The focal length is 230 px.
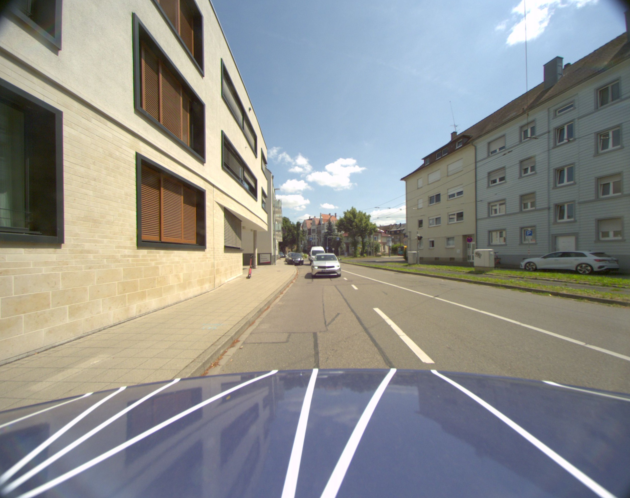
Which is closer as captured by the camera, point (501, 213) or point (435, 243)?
point (501, 213)

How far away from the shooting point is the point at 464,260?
26.9m

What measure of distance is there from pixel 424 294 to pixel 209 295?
803 centimetres

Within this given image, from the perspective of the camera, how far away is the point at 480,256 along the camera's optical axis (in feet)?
49.0

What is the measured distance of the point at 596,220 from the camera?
1611cm

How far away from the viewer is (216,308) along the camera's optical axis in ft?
21.5

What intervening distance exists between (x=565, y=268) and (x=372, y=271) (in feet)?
39.2

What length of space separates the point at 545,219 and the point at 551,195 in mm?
1994

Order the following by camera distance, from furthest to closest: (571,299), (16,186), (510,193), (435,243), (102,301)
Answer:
(435,243) > (510,193) > (571,299) > (102,301) > (16,186)

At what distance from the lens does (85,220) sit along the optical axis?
4.01m

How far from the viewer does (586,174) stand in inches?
657

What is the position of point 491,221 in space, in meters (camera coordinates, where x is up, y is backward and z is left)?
(2.73, -23.56, -18.06)

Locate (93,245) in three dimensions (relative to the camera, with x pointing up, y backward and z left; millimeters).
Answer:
(53, -4138, 3970)

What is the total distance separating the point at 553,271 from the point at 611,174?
782 centimetres

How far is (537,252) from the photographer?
64.1 feet

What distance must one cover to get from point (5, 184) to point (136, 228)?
185 cm

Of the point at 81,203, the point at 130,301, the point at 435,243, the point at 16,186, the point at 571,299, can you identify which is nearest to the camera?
the point at 16,186

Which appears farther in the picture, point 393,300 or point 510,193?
point 510,193

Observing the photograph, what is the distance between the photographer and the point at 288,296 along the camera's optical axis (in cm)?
902

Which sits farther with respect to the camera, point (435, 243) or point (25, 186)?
point (435, 243)

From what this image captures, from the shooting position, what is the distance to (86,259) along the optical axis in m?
4.02

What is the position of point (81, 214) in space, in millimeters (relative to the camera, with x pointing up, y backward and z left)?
(588, -3953, 3987)

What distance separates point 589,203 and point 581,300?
16.3 meters
